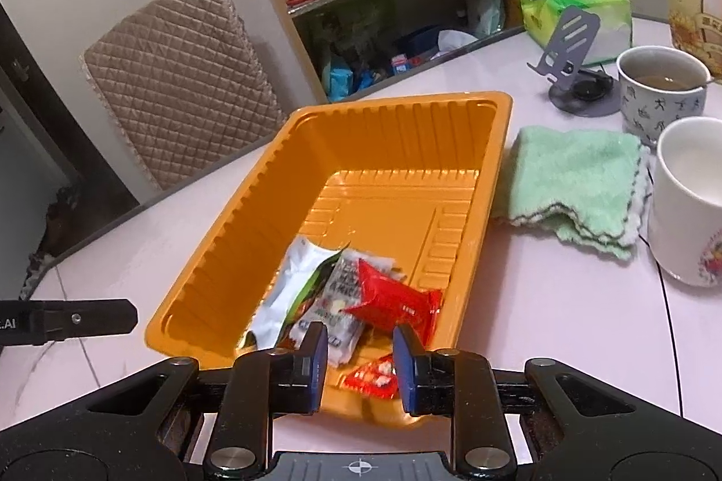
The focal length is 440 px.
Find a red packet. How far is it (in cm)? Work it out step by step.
Position in the image: (390, 301)
Endpoints: (382, 332), (402, 281)
Span in pixels = √((402 - 382)² + (332 - 281)²) = 55 px
True span ≈ 3.5 cm
Depth = focal length · true span / span in pixels = 440 · 3.5 / 55 = 28.0 cm
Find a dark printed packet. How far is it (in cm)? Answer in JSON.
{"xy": [343, 292], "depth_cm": 30.0}
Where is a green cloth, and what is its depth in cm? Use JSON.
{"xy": [576, 187], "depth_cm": 28.7}
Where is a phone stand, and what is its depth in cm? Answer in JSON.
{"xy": [576, 60], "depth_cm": 35.0}
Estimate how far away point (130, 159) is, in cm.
132.3
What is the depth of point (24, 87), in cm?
225.1
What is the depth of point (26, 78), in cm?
221.8
